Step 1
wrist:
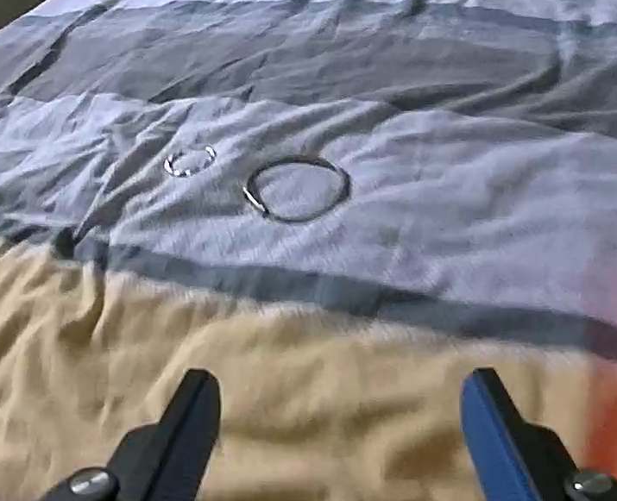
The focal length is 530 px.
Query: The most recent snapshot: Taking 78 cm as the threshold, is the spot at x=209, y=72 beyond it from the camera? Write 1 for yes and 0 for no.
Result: 0
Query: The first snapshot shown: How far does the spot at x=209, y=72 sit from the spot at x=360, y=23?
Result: approx. 17.5 cm
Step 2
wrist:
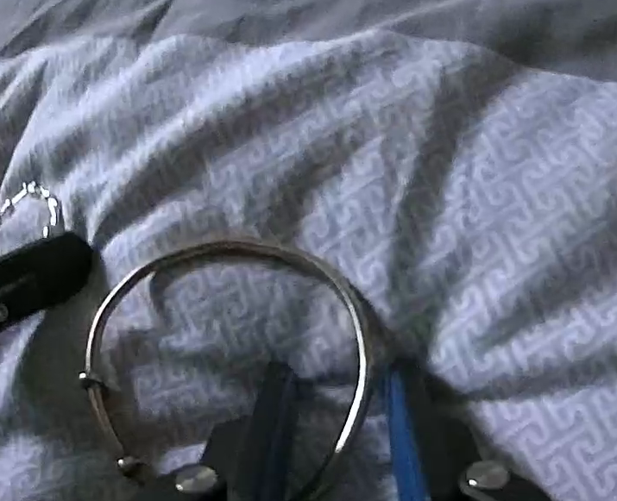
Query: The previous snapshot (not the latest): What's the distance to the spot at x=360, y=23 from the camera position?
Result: approx. 54.2 cm
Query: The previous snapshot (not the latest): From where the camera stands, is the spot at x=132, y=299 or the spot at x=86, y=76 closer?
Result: the spot at x=132, y=299
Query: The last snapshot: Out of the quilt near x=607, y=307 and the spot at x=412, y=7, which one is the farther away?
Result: the spot at x=412, y=7
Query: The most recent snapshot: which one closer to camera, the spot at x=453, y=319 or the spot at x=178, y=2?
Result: the spot at x=453, y=319
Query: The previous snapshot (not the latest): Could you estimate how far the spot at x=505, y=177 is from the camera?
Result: approx. 33.9 cm
